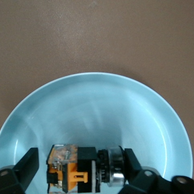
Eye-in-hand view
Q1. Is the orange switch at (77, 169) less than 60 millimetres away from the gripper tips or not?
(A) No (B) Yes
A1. B

